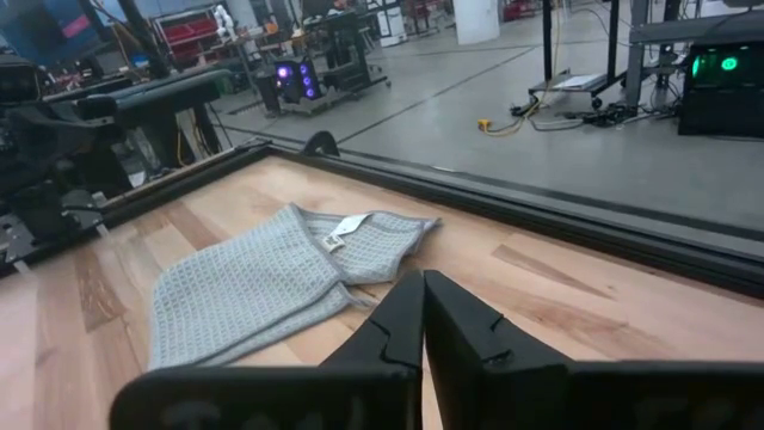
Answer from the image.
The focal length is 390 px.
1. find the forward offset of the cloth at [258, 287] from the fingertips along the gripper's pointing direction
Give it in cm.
22.8 cm
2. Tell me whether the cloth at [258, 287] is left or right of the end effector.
left
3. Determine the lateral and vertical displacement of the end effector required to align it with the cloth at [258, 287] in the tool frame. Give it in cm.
13.1 cm left; 13.7 cm down
